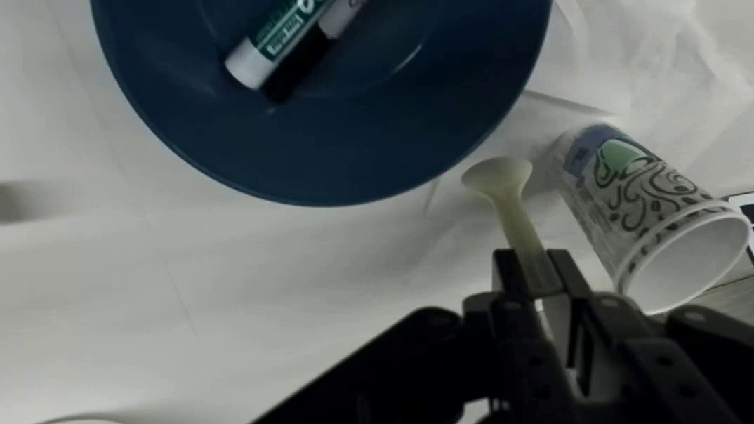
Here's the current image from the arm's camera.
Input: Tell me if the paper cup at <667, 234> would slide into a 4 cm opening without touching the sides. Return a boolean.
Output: False
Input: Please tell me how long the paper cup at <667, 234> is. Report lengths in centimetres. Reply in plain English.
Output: 13.5 cm.
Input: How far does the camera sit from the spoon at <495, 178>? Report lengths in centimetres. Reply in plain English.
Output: About 19.7 cm from the camera.
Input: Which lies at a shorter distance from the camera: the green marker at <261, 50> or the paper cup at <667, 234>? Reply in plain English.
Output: The green marker is closer.
